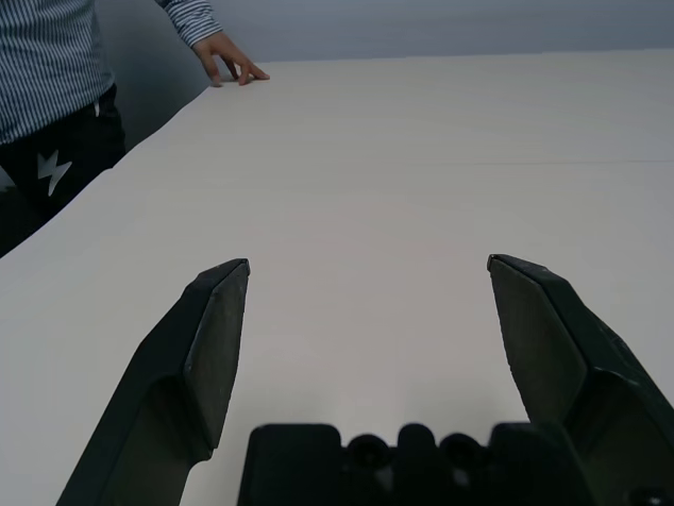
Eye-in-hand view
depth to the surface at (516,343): 10.7 centimetres
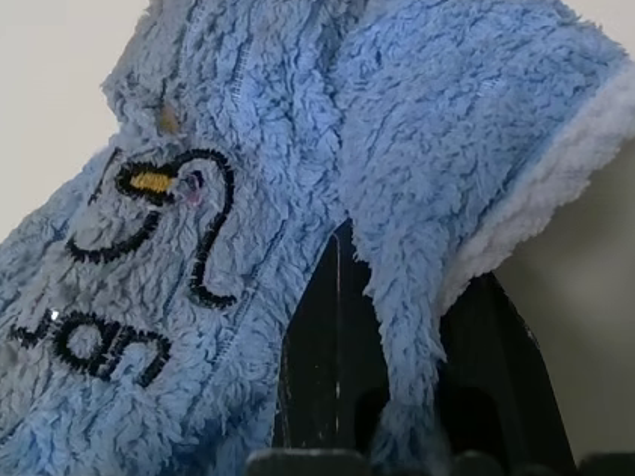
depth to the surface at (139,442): 8.9 centimetres
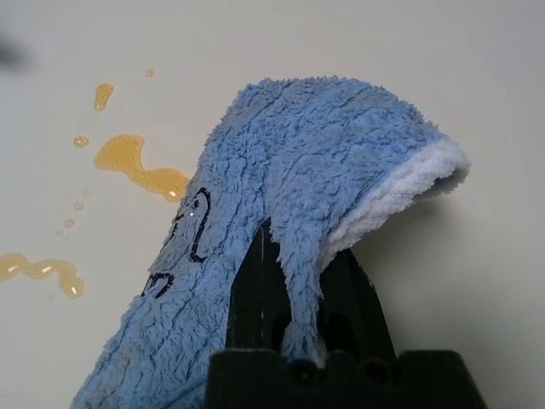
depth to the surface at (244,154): 10.6 centimetres
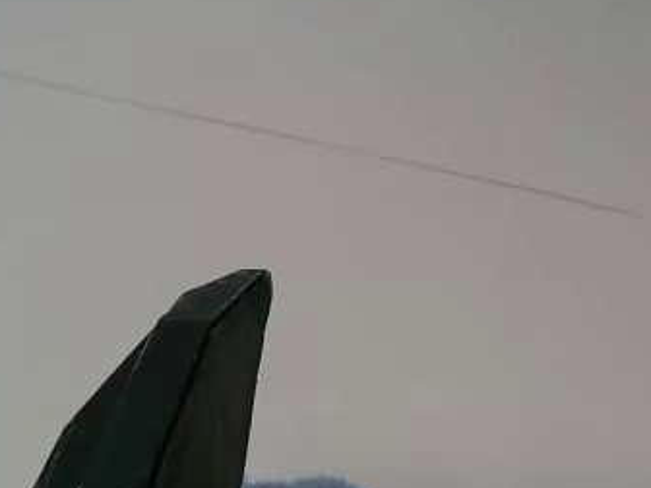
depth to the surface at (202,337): 9.6 centimetres
